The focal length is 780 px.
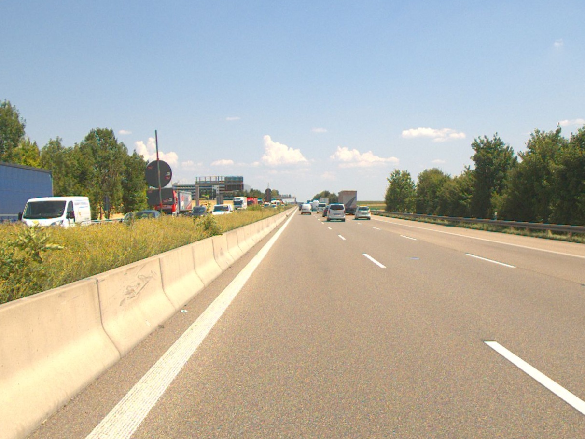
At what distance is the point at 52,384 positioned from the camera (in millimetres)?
6062

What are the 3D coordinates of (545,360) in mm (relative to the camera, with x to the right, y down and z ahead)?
(2604, 1380, 7947)

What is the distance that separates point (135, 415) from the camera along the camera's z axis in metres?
5.78

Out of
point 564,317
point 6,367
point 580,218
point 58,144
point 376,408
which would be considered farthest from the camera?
point 58,144

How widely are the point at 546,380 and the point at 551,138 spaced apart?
50.4m

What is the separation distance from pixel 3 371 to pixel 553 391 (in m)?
4.37

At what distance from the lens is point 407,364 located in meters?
7.73

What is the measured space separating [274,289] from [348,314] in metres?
3.61

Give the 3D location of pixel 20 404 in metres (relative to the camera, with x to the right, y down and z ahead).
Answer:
(-1.85, 1.20, 5.37)

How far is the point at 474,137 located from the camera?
70988 millimetres

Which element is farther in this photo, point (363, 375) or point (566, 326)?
point (566, 326)

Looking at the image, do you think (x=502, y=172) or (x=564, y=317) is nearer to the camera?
(x=564, y=317)

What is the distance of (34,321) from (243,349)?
2.93m

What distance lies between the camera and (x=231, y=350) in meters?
8.47

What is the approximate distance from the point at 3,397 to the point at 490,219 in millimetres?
65121

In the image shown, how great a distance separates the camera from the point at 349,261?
74.9 feet

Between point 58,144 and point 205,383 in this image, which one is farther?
point 58,144

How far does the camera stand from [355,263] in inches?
854

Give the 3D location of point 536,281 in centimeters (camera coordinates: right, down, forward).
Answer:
(530, 128, 1674)

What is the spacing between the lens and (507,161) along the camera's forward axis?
6861 cm

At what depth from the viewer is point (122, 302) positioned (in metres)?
8.89

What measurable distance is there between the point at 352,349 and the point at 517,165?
179 feet

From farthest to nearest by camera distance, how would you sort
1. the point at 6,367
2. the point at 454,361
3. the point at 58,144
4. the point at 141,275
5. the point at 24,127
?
the point at 58,144 > the point at 24,127 > the point at 141,275 > the point at 454,361 > the point at 6,367
